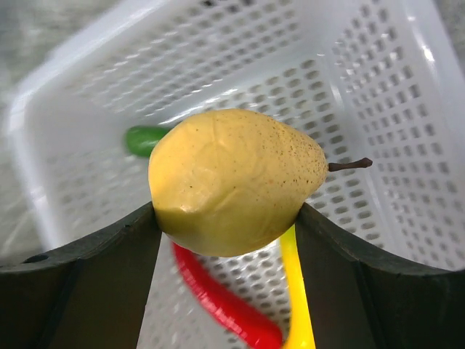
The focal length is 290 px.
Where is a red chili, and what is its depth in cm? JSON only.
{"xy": [228, 309], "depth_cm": 25.2}
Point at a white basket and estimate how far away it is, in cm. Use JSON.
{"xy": [362, 74], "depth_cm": 18.3}
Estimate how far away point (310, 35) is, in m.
0.21
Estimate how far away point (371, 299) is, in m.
0.06
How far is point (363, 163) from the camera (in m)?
0.21
